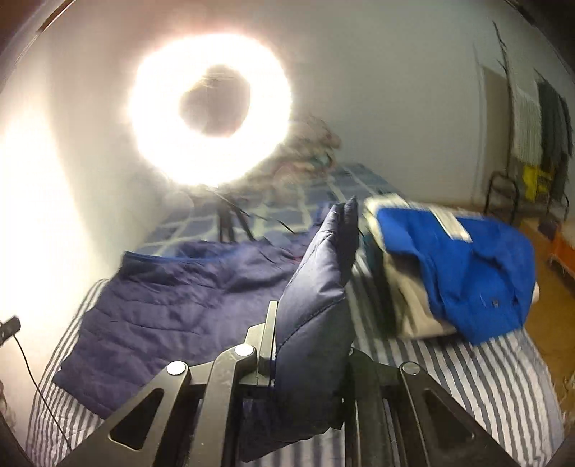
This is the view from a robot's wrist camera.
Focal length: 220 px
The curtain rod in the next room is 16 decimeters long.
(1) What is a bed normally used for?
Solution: Sleeping and resting
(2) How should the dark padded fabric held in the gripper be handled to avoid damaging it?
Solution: Grip it gently and avoid snagging it.
(3) When you look at this photo, can you tell me which of the two, the bright blue garment at (459, 262) or the spot at (452, 118), is positioned farther away from the camera that took it?
Solution: I'd go with the spot at (452, 118).
(4) Estimate the camera's range to the spot at (209, 78).
Solution: Close to 29.0 centimetres.
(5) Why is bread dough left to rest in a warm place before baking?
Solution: So the yeast can make it rise
(6) Which of the spot at (180, 386) and the spot at (219, 319) is the camera farther from?
Solution: Looks like the spot at (219, 319).
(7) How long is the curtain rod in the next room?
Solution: The curtain rod is 16 decimeters long.
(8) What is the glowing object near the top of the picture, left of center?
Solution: It is a ring light that is switched on.
